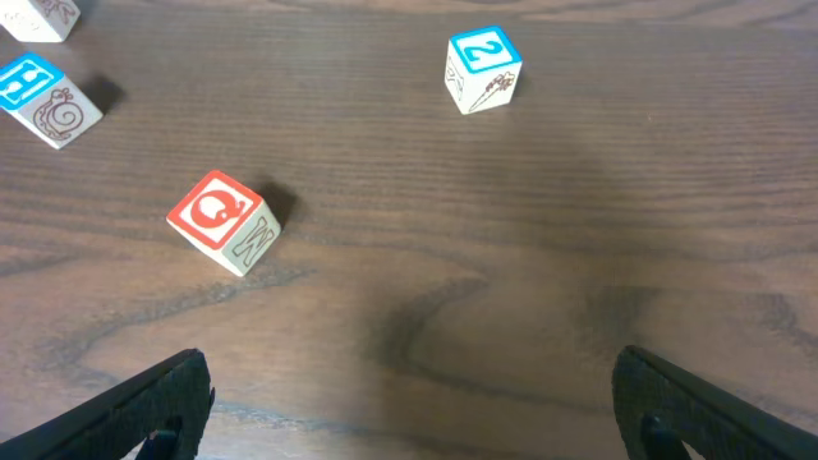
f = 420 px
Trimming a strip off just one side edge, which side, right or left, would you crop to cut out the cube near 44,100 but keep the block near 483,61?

Left.

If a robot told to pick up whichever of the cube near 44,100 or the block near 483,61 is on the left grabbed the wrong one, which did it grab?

The block.

